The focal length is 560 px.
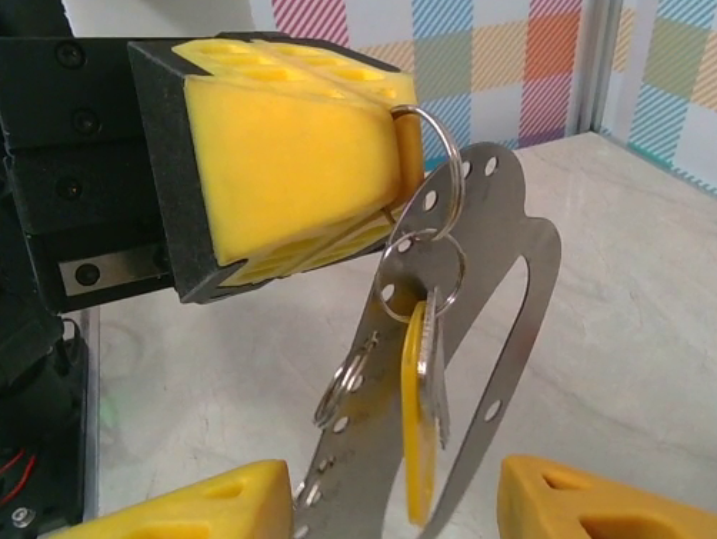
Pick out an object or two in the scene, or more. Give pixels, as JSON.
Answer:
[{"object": "key", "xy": [420, 412]}, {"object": "keyring", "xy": [457, 172]}]

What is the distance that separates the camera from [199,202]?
105 mm

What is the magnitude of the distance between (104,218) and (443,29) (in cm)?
68.3

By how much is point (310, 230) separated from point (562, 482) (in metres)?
0.055

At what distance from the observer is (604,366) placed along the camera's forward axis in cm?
46.3

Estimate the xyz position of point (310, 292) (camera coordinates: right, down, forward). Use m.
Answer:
(-0.049, 0.024, 0.582)

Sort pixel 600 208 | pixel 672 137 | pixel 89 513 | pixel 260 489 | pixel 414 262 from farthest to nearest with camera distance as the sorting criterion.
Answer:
1. pixel 672 137
2. pixel 600 208
3. pixel 89 513
4. pixel 414 262
5. pixel 260 489

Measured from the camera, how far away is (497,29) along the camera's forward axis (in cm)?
75.7

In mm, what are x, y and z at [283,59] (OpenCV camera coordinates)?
(-16, -46, 125)

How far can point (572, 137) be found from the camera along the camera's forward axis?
2.677 ft

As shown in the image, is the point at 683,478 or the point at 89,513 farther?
the point at 89,513

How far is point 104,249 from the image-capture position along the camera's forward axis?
0.146 meters

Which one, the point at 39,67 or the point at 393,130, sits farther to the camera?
the point at 39,67

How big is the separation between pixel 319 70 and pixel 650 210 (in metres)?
0.634

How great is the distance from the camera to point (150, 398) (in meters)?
0.485

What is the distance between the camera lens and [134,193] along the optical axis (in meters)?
0.145

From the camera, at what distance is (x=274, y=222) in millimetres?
96

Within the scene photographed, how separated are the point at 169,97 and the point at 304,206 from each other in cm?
3.6
